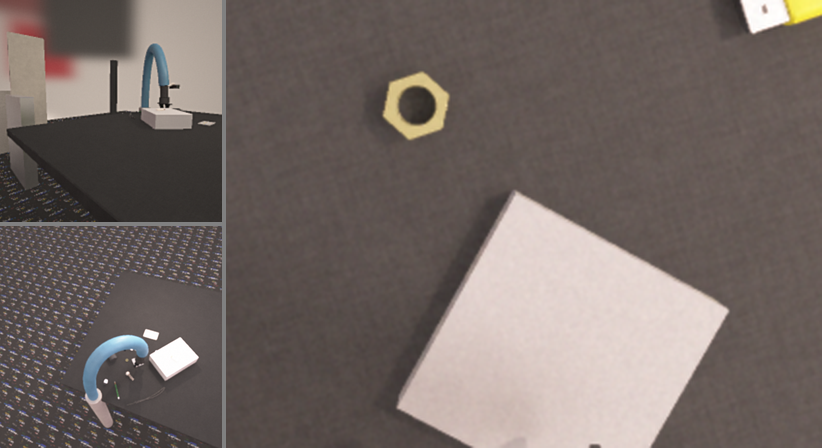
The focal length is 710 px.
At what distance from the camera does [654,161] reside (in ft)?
0.541

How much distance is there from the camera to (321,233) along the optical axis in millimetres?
161

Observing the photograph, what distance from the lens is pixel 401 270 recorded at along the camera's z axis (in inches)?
6.45

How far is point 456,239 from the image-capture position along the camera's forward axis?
0.537 ft

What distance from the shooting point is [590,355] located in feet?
0.537

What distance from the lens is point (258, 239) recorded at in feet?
0.523

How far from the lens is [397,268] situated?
0.164 metres

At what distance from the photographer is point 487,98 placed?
0.159m
